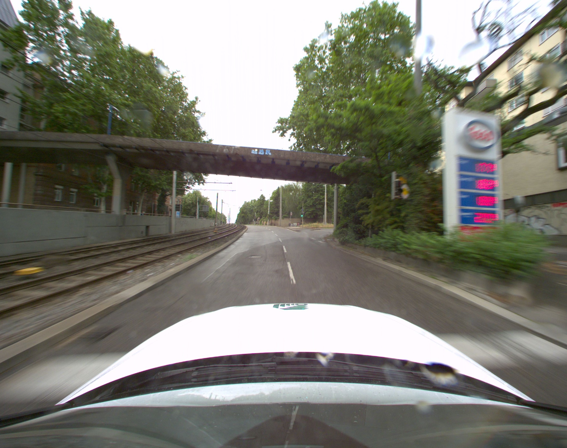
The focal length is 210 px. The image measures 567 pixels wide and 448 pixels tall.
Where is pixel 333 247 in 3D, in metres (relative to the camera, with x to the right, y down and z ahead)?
(2.89, 1.54, 13.47)

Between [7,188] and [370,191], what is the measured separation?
34.8 m

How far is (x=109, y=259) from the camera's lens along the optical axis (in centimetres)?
939

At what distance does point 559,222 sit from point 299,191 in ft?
187

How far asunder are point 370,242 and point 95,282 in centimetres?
975

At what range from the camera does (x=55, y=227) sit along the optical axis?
11120mm

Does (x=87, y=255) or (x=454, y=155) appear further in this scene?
(x=87, y=255)

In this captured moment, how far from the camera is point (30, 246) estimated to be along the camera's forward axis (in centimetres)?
1000

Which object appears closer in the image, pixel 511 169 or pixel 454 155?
pixel 454 155

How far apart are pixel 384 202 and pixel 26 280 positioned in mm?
12316

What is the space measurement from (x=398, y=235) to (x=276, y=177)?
11.6m

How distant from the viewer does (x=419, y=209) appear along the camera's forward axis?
24.4 feet

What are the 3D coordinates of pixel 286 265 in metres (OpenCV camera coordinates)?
(-0.05, 1.56, 7.80)

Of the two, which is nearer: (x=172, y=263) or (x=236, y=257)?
(x=172, y=263)

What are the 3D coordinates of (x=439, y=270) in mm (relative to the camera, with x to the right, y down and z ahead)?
(3915, 1202, 5451)

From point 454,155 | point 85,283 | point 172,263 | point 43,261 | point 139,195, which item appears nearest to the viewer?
point 85,283

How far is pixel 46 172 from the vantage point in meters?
25.1

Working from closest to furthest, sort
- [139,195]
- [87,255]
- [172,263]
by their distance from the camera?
[172,263], [87,255], [139,195]

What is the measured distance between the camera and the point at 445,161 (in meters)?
6.39

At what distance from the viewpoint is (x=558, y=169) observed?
12.3 m

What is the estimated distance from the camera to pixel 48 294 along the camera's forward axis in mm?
5466

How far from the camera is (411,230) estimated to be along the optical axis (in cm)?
759

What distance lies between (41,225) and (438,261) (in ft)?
54.9
